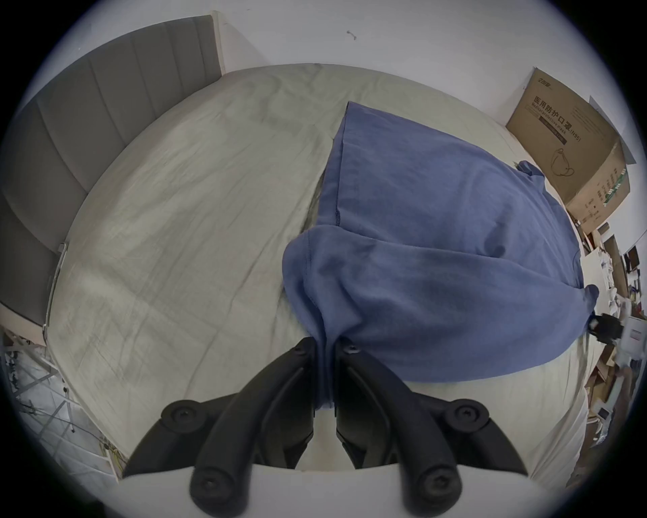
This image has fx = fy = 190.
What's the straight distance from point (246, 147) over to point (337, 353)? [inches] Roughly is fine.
The straight-line distance between point (246, 147) and point (337, 353) is 10 in.
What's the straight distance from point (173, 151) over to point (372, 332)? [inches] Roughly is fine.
The straight-line distance between point (173, 151) and point (372, 332) is 14 in.
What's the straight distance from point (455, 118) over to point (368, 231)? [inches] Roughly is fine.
The straight-line distance between point (455, 118) and point (368, 231) is 21 in.
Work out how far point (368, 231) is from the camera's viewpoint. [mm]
The distance from the camera to point (368, 231) is 151 mm.
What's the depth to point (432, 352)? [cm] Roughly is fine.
From the lens, point (432, 352) is about 11 cm away.
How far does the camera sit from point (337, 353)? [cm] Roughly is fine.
From where the picture was taken, point (337, 353) is about 9 cm away.
